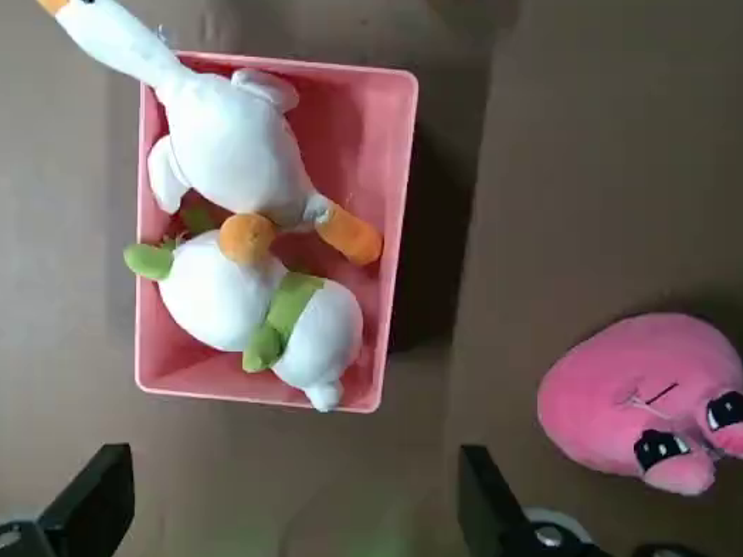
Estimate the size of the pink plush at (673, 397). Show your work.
Real span ≈ 18.2 cm
Opposite edges: (571, 458), (739, 359)
Span in the image = sqrt((739 - 571)^2 + (458 - 359)^2) = 195 px
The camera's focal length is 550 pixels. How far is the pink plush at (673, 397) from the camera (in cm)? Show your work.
Distance from the camera = focal length * real span / span in the image = 550 * 18.2 / 195 = 51.3 cm
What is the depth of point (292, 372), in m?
0.504
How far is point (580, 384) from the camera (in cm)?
54.8
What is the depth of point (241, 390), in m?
0.548
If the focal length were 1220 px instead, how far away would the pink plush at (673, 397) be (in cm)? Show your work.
Distance from the camera = focal length * real span / span in the image = 1220 * 18.2 / 195 = 113.9 cm
